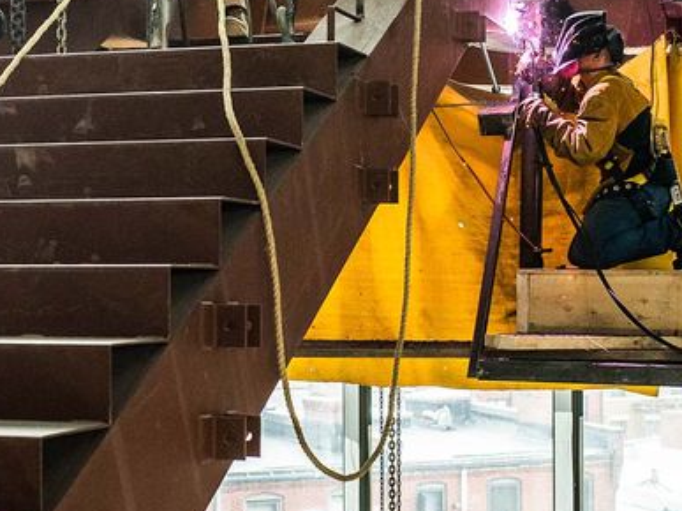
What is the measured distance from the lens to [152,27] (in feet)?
17.3

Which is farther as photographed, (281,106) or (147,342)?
(281,106)

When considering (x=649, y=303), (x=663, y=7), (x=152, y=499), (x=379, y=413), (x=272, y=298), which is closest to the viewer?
(x=152, y=499)

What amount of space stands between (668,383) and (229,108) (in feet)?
8.45

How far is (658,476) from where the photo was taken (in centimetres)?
1020

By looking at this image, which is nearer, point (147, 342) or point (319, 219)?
point (147, 342)

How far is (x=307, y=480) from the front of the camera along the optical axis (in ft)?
29.5

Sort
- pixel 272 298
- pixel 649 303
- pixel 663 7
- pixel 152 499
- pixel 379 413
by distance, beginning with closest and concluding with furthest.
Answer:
pixel 152 499, pixel 272 298, pixel 649 303, pixel 663 7, pixel 379 413

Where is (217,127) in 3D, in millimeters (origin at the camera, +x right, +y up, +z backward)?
(-348, 360, -3941)

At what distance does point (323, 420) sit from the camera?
916 centimetres

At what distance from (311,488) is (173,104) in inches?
213

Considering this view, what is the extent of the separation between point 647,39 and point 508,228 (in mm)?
1118

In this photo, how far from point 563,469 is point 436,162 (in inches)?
135

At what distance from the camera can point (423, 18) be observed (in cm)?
506

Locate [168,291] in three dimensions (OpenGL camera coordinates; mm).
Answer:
(-393, -82, -3171)

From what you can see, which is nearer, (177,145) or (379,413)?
(177,145)

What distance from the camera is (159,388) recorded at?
3.08 m

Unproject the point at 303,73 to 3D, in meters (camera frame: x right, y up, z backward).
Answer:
(-0.11, 0.55, -4.24)

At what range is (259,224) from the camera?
3.57m

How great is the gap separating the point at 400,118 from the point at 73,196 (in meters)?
1.26

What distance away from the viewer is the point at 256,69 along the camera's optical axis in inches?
169

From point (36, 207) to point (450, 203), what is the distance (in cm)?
381

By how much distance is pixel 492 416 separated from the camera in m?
9.60
